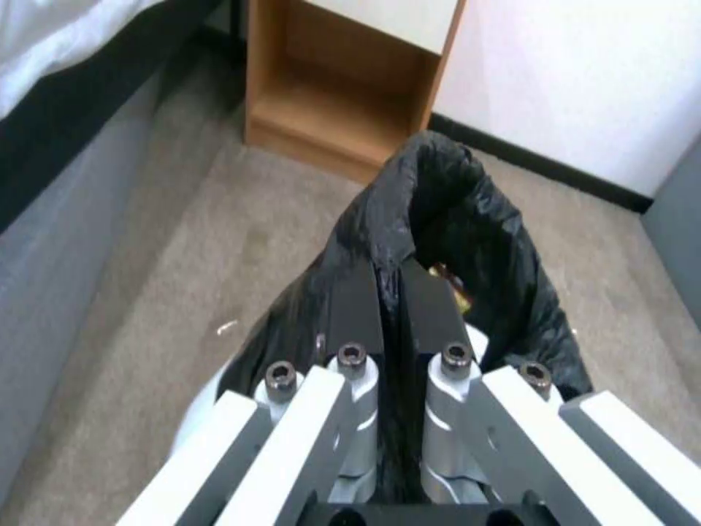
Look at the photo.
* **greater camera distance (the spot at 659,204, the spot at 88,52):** The spot at 659,204
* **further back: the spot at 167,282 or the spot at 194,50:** The spot at 194,50
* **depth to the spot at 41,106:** 346 mm
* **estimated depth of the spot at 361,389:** 86 mm
